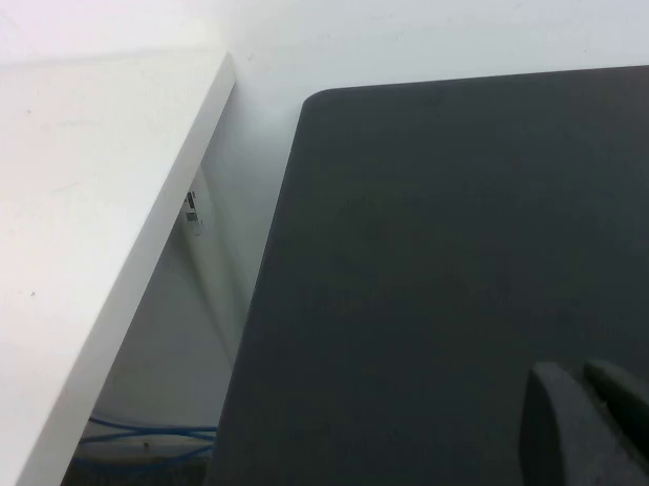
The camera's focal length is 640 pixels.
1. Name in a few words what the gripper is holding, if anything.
Nothing visible
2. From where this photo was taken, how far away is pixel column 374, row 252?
44.8 cm.
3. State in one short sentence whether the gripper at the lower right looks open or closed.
The gripper looks closed or nearly closed, with only a narrow gap visible between its dark fingers.
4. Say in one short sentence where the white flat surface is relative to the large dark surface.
The white flat surface is next to the large dark surface, on its left, with a gap between them.
